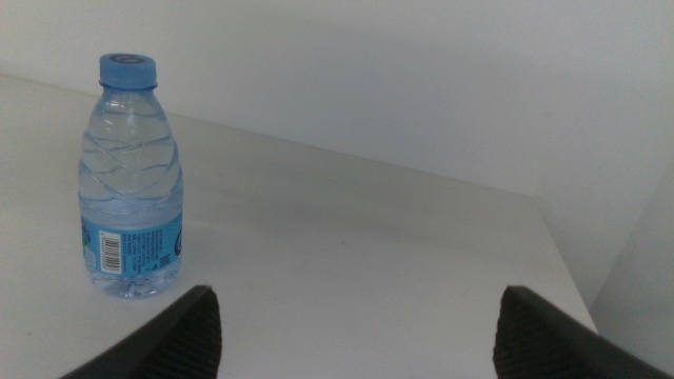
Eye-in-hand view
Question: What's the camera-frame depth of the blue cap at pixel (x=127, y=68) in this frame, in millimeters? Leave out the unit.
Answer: 283

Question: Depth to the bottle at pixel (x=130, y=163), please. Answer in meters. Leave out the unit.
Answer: 0.302

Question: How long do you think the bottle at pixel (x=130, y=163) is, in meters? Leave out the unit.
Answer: 0.167

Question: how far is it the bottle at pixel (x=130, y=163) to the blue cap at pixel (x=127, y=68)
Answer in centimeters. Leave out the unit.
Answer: 5.9

